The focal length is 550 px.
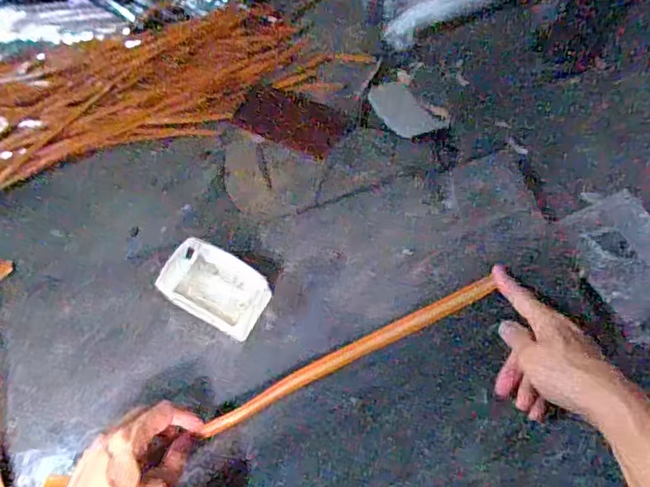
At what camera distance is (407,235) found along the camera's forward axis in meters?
0.595

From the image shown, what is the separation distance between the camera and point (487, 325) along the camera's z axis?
1.747 ft

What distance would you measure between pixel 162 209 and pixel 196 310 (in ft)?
0.540

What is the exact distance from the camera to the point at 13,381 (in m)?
0.568

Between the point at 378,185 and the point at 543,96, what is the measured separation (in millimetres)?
237

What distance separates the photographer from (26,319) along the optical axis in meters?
0.592

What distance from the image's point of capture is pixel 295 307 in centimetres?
57.2

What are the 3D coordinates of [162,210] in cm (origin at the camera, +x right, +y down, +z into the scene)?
(-19.3, -3.9, 64.6)

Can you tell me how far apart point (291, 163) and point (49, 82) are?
35.5 cm

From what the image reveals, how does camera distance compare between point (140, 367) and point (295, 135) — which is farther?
point (295, 135)

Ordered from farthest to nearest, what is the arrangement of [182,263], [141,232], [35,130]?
[35,130] > [141,232] > [182,263]

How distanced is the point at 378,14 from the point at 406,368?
486 mm

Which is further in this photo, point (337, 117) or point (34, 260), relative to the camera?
point (337, 117)

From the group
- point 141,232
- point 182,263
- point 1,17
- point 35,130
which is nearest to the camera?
point 182,263

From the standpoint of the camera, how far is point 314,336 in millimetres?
564

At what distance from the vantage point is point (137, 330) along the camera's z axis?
1.906 ft

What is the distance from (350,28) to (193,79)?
229 mm

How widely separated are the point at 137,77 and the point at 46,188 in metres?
0.192

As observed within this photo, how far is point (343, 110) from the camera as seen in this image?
28.75 inches

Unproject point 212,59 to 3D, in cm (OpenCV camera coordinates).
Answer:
(-15.5, -25.4, 75.4)

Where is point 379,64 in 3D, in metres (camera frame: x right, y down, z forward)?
(0.074, -0.243, 0.739)

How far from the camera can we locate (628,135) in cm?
66.1

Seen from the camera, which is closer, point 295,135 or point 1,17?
point 295,135
